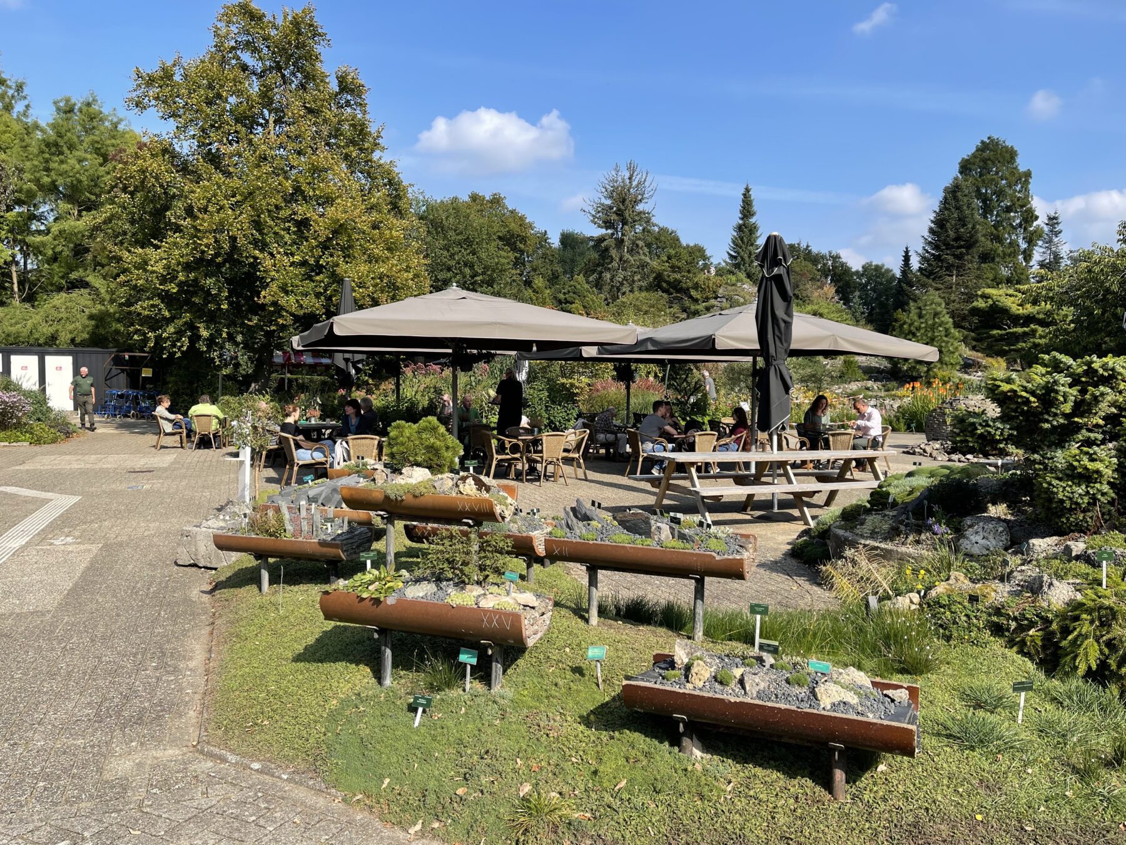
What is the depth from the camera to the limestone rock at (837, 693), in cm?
345.5
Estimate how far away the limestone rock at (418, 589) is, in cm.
451.2
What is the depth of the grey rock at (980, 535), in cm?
610.5
